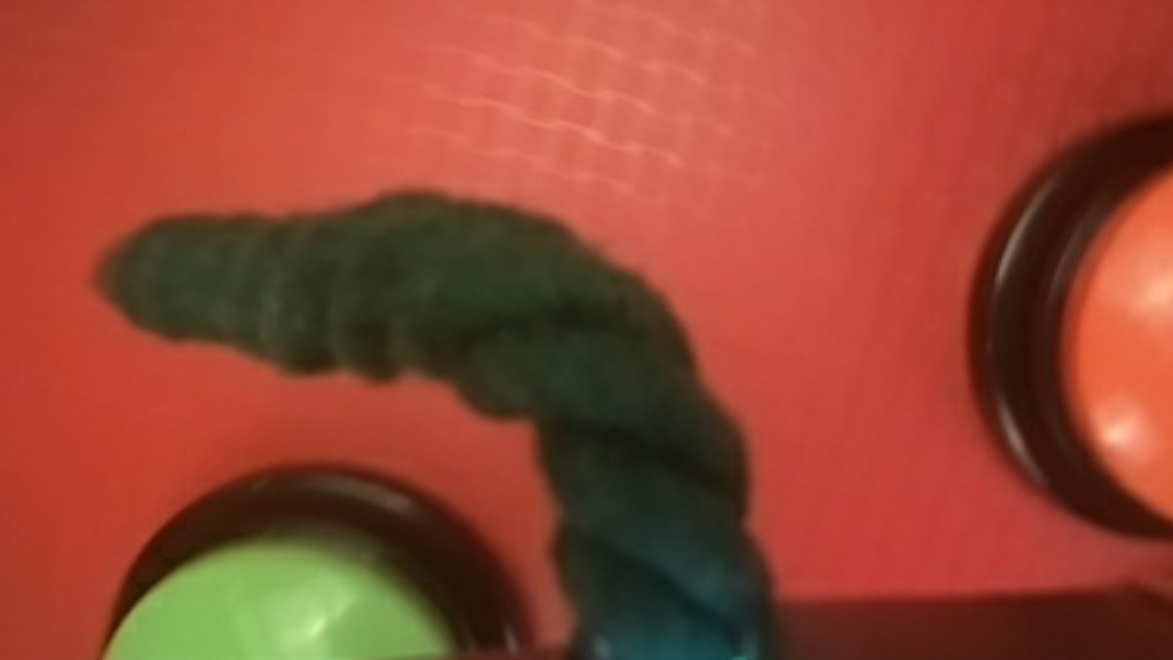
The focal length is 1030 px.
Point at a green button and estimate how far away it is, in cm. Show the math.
Location: (259, 608)
Edge pixels: (129, 614), (431, 601)
Size in pixels = √((431 − 129)² + (614 − 601)²) = 302 px
Actual size ≈ 5.6 cm
Depth = focal length × actual size / size in pixels = 1030 × 5.6 / 302 = 19.1 cm
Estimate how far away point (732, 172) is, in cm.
21.4
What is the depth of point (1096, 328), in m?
0.187
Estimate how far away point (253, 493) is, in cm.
20.0
